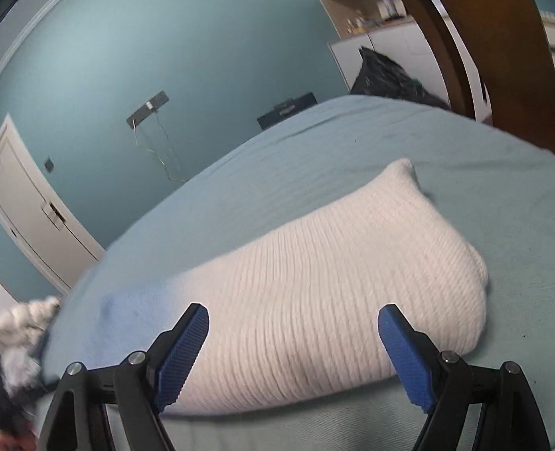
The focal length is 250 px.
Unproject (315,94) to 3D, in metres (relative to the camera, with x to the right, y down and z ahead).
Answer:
(0.249, -0.923, 1.527)

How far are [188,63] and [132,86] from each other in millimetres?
405

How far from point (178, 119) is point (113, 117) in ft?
1.634

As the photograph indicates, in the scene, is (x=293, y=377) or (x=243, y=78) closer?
(x=293, y=377)

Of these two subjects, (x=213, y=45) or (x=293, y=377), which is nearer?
(x=293, y=377)

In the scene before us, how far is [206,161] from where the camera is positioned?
1.549m

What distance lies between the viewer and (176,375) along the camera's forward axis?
7.0 cm

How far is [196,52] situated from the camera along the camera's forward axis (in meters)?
1.222

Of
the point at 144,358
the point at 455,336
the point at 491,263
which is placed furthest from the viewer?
the point at 491,263

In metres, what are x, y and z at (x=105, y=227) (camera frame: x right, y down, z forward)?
(-1.324, -0.003, 1.547)

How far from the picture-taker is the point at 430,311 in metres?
0.111

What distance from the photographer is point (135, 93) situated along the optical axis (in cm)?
124.6

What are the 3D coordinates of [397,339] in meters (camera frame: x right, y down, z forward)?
(0.047, 0.044, 0.080)

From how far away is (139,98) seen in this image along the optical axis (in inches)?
49.83

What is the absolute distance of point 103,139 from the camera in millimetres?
1303

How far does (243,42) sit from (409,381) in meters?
1.757

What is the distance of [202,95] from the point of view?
136.6cm

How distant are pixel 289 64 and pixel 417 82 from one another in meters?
0.902

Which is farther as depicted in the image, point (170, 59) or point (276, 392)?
point (170, 59)

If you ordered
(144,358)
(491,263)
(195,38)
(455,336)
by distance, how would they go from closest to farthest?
(144,358), (455,336), (491,263), (195,38)

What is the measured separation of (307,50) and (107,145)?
1521 millimetres

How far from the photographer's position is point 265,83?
142.7 cm

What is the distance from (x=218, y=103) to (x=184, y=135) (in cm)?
29.7
